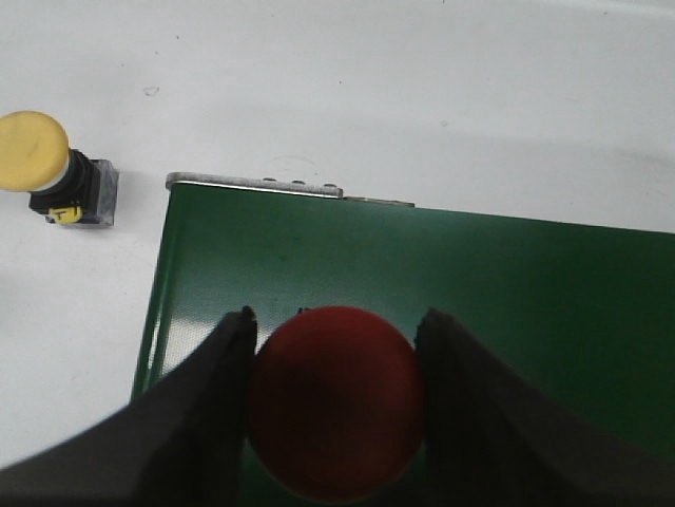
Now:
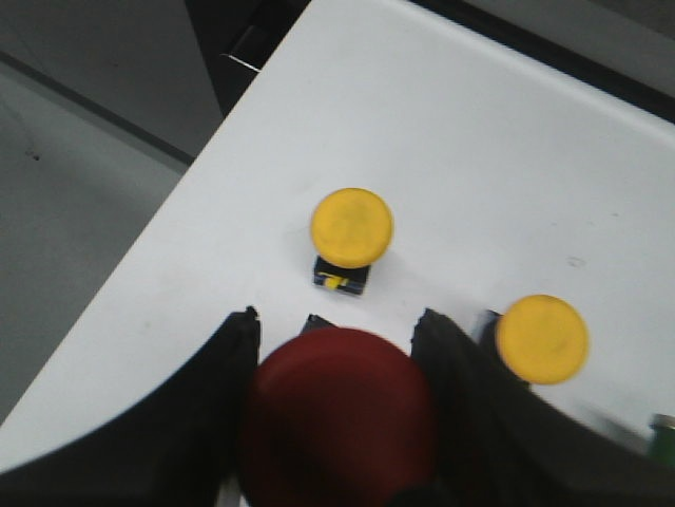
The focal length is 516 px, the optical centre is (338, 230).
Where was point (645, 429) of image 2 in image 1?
hidden
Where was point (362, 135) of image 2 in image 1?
out of view
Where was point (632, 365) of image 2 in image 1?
[218, 161]
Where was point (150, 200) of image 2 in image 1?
out of view
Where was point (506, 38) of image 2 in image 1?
out of view
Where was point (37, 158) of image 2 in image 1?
out of view
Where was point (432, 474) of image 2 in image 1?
on the gripper
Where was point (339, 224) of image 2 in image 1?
out of view
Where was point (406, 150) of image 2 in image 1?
out of view
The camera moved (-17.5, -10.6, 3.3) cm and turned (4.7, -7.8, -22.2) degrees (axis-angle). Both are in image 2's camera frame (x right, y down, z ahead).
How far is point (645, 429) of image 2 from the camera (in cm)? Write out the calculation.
Match in image 1: hidden, so can't triangulate
Estimated depth ~ 27.5 cm
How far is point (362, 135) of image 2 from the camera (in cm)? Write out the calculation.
Match in image 1: out of view, so can't triangulate
Estimated depth ~ 32.8 cm
